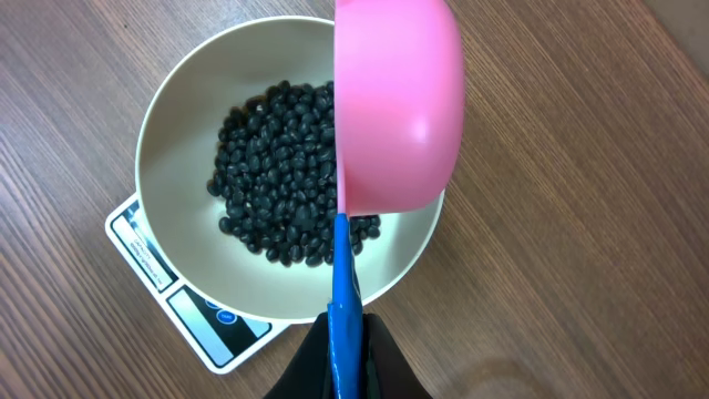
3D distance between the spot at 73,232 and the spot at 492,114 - 36.0 centimeters
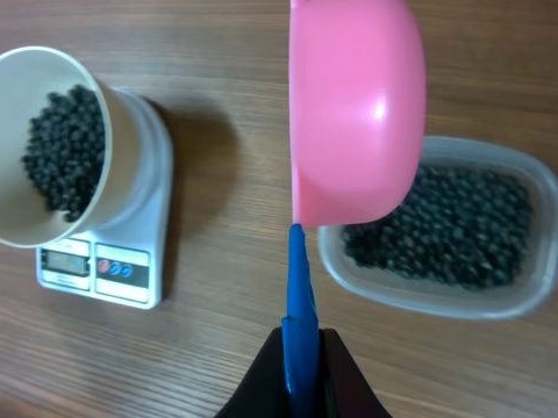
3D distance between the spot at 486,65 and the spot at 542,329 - 22.6 centimeters
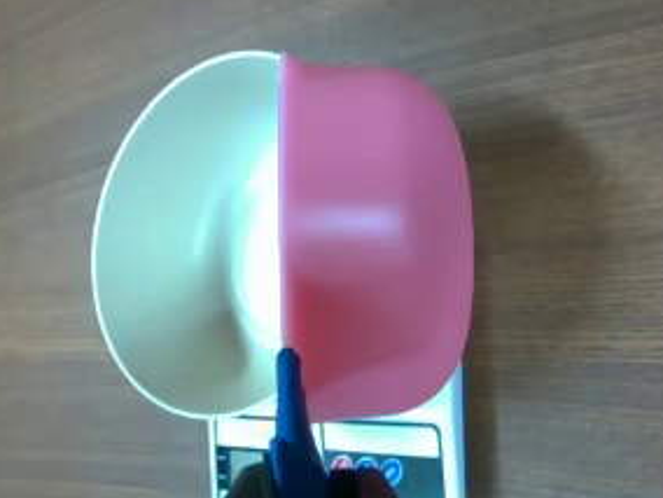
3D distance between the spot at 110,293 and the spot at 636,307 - 25.0 centimeters
